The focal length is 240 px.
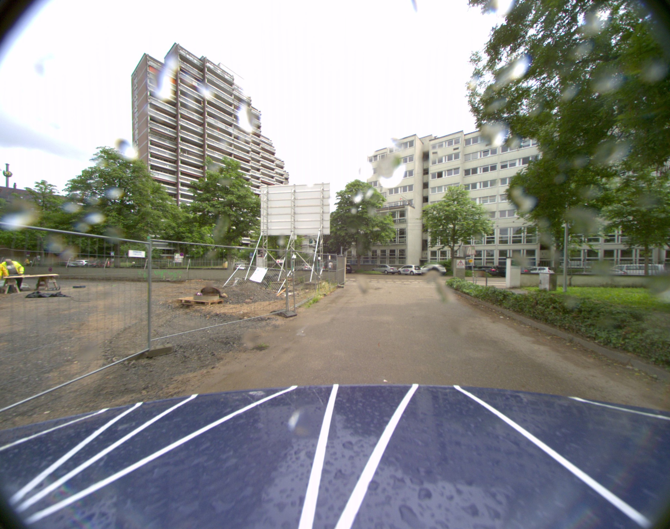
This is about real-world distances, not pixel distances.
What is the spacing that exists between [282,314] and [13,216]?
4707cm

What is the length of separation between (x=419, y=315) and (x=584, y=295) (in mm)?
8366

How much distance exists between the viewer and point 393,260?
43.5 m

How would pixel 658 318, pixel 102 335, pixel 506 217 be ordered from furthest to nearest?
pixel 506 217
pixel 658 318
pixel 102 335

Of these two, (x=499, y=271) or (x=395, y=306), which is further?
(x=499, y=271)

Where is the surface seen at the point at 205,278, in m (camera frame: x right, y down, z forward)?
(-9.97, 0.84, 17.97)

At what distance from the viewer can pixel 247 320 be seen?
664 cm

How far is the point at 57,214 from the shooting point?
2336cm

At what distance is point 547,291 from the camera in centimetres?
1178

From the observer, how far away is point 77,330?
598cm

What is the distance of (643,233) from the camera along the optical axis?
16.5 m

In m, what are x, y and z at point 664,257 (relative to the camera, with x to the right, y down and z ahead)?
(49.87, -1.52, 35.77)

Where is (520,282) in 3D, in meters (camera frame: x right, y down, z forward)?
(10.88, 0.92, 13.86)

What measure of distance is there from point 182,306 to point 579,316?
1043 centimetres

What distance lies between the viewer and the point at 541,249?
40575 millimetres

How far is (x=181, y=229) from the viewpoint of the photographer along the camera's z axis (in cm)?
3929

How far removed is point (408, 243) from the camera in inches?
1624

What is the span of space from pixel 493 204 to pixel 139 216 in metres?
50.8

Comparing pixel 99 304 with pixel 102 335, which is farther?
pixel 99 304

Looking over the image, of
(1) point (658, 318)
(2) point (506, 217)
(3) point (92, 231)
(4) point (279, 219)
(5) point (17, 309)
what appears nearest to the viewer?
(1) point (658, 318)

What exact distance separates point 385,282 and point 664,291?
1551cm

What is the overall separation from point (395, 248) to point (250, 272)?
31.0 meters

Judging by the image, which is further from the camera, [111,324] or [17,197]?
[17,197]
